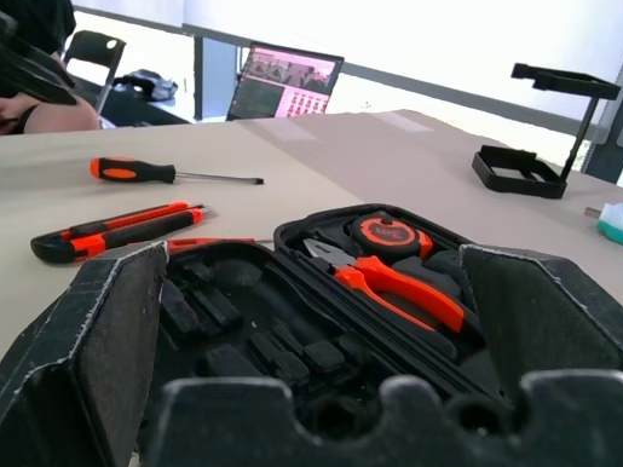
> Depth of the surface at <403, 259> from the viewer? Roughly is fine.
The image puts the surface at <403, 259> at a depth of 37cm.
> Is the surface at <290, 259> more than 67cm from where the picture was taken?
No.
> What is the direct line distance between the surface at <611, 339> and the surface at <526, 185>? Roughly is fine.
The surface at <526, 185> lies at a distance from the surface at <611, 339> of about 61cm.
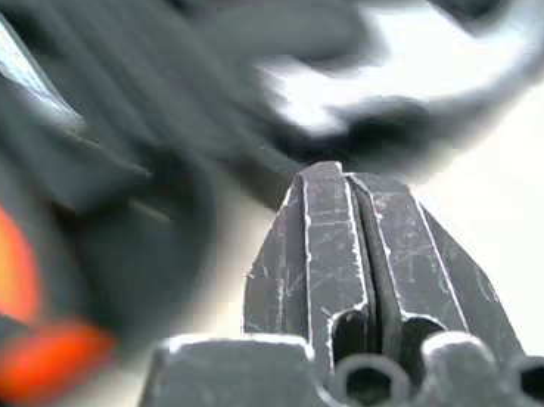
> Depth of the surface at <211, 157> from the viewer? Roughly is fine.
The image puts the surface at <211, 157> at a depth of 15cm.
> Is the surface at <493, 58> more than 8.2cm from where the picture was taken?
Yes.
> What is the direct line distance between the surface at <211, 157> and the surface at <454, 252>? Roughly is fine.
The surface at <454, 252> lies at a distance from the surface at <211, 157> of about 9cm.
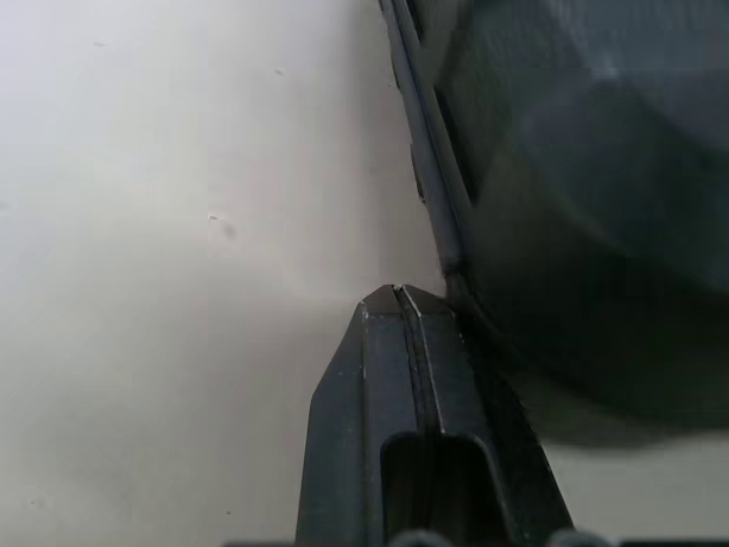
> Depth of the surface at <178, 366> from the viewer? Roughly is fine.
The image puts the surface at <178, 366> at a depth of 10cm.
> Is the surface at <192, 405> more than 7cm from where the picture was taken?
Yes.
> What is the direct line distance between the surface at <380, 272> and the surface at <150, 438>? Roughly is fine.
The surface at <150, 438> lies at a distance from the surface at <380, 272> of about 6cm.
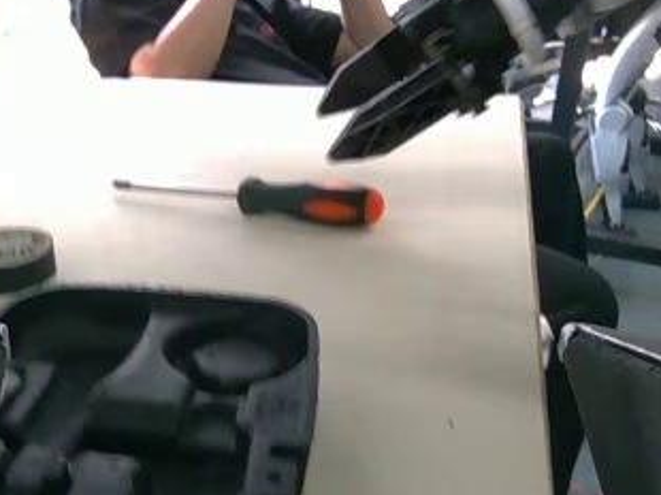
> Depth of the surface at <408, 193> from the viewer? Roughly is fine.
The image puts the surface at <408, 193> at a depth of 57cm.
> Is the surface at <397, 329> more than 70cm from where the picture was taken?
No.
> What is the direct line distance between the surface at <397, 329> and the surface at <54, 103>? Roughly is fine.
The surface at <54, 103> lies at a distance from the surface at <397, 329> of about 53cm.
